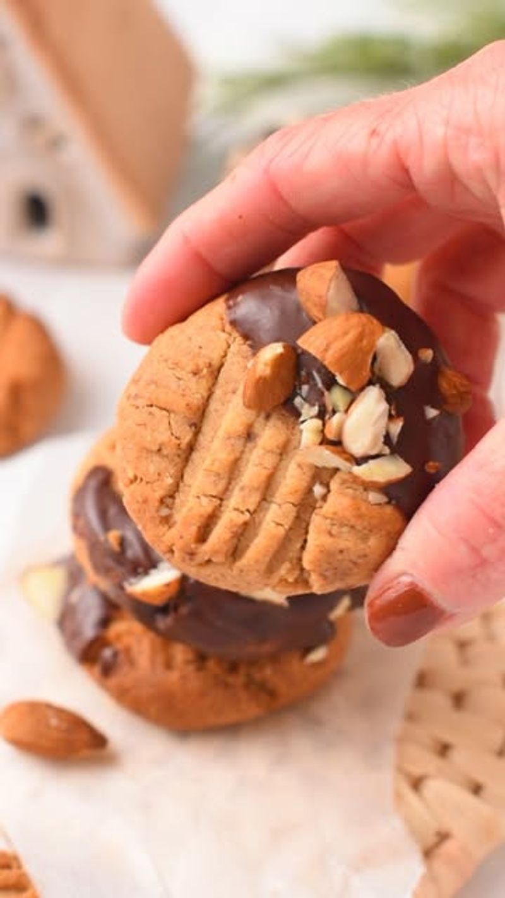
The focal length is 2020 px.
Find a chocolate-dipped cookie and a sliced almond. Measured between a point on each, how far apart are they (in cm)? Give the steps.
Chocolate-dipped cookie: pixel (288, 432), depth ≈ 35.0 cm
Sliced almond: pixel (344, 346), depth ≈ 34.4 cm
Gap across the image ≈ 1.7 cm
Depth gap = 35.0 - 34.4 = 0.6 cm
Total distance = √(gap across the image² + depth gap²) = √(1.7² + 0.6²) = 1.8 cm
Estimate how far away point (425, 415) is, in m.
0.356
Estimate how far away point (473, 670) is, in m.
0.441
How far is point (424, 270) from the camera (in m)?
0.442
